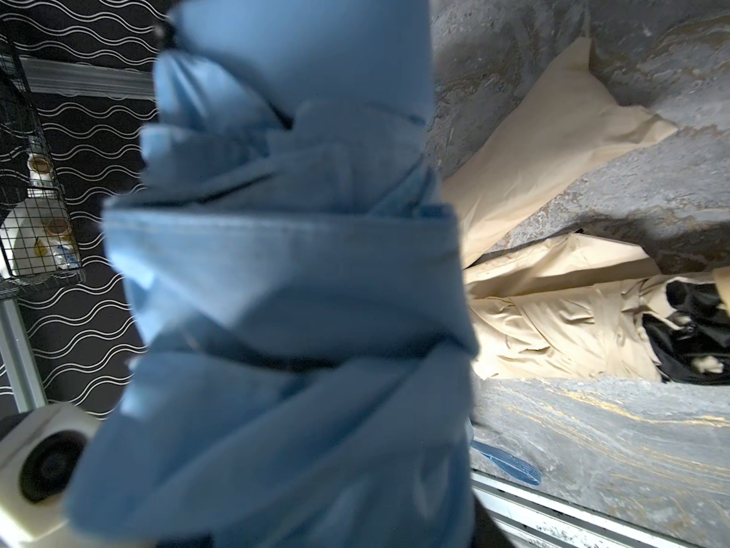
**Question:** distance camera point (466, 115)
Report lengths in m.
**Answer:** about 0.281m

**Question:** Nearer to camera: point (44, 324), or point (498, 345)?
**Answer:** point (498, 345)

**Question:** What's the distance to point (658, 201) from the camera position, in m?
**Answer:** about 0.216m

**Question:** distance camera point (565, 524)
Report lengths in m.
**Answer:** about 0.312m

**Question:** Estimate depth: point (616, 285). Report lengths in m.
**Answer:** about 0.216m

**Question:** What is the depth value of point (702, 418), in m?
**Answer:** about 0.229m

